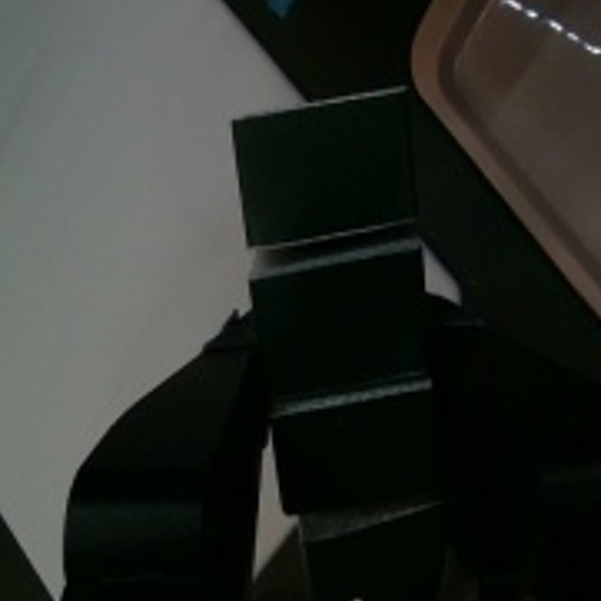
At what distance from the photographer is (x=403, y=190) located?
0.099 m

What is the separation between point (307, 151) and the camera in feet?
0.323

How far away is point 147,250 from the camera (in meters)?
0.302

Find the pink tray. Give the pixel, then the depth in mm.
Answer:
(589,101), 220 mm

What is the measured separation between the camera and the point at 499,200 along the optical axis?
9.32 inches

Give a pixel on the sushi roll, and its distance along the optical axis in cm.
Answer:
(337, 260), 10.0 cm

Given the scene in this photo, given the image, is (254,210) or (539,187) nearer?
(254,210)

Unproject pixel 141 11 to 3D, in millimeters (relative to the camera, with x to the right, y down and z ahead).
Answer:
(-91, -124, 293)

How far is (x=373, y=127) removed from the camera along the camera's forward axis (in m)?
0.097

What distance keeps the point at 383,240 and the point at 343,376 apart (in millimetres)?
22

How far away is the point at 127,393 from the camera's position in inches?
12.31

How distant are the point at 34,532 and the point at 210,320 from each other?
0.550 feet

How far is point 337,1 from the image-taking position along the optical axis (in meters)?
0.256

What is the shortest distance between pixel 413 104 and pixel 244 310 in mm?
119

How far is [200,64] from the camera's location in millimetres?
282

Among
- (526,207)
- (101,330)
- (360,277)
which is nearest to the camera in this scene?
(360,277)

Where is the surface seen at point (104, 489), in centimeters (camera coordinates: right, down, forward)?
(-2.7, 2.0, 7.4)

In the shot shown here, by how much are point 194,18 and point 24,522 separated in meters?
0.262

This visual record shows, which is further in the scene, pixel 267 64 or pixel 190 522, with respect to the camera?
pixel 267 64
